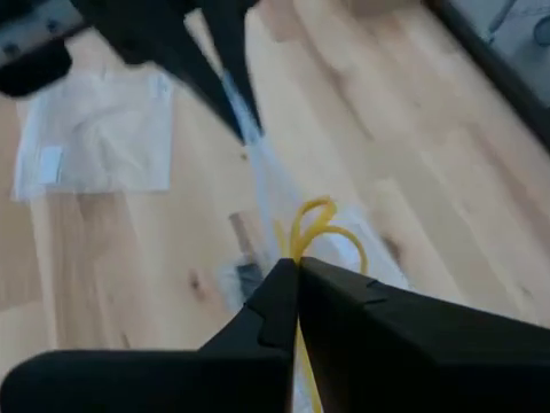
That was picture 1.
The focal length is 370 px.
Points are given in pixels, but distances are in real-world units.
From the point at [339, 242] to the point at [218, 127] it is 17.8 cm.
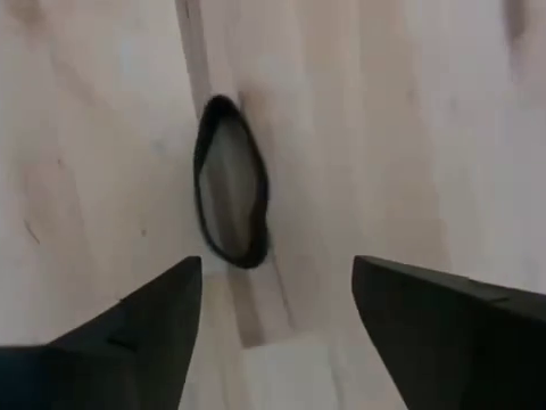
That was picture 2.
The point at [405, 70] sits 15.1 cm from the camera.
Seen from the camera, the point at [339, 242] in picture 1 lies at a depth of 35.8 cm.
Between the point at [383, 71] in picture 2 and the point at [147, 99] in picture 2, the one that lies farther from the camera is the point at [383, 71] in picture 2.
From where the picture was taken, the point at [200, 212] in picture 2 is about 13.2 cm away.
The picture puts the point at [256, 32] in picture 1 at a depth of 47.5 cm.
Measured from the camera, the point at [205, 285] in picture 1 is 32.9 cm away.
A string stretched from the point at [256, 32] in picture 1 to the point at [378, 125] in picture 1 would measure 19.9 cm.
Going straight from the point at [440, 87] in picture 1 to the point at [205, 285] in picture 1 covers 36.3 cm.
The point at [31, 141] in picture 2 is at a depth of 12.0 cm.
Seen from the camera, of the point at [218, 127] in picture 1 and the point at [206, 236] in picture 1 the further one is the point at [218, 127] in picture 1.
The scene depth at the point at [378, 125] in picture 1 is 42.5 cm.
